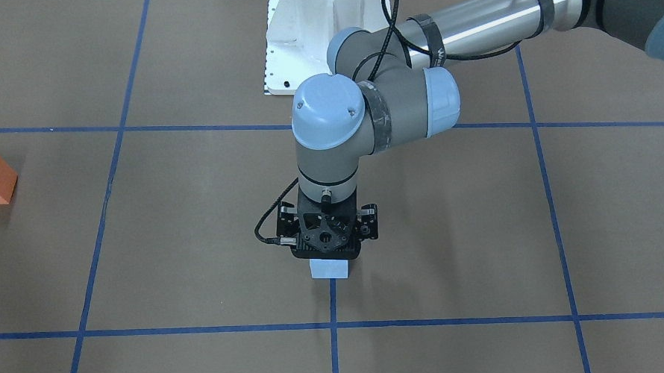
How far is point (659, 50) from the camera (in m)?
0.660
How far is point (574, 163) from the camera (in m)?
0.992
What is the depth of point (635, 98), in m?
1.067
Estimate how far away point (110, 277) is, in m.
0.847
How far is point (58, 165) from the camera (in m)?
0.930
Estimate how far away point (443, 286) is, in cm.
87.5
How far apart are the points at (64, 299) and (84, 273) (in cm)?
5.1
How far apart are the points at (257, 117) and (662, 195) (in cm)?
78.6
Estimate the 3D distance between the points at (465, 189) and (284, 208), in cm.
38.3
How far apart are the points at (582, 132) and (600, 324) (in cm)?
39.7
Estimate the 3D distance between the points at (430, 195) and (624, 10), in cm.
40.6
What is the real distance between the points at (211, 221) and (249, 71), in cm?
34.5
